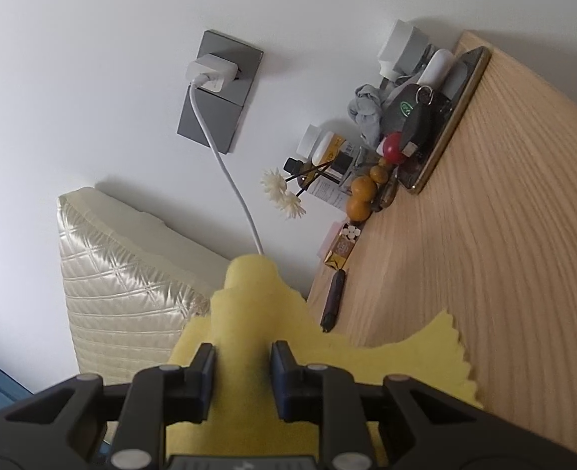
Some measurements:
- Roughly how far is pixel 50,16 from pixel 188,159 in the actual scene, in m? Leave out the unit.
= 0.331
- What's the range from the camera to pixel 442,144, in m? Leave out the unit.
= 0.292
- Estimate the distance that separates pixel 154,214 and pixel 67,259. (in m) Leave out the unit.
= 0.166
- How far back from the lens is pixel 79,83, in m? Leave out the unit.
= 0.482
